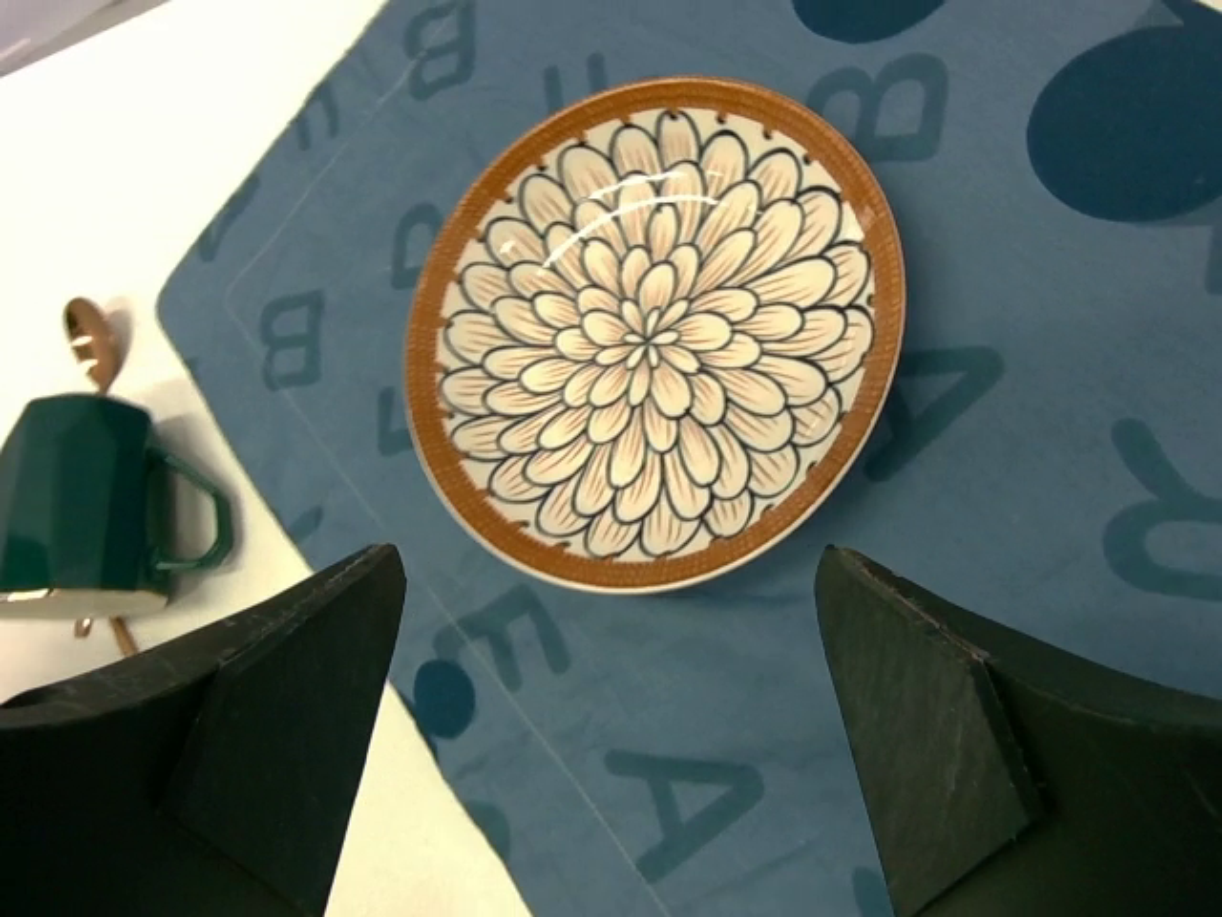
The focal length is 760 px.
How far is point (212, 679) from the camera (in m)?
0.08
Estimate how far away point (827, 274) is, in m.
0.28
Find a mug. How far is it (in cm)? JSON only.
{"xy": [86, 505], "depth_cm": 37.3}
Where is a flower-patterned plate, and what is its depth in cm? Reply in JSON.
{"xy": [655, 329], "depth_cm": 31.4}
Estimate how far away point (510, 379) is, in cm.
33.7
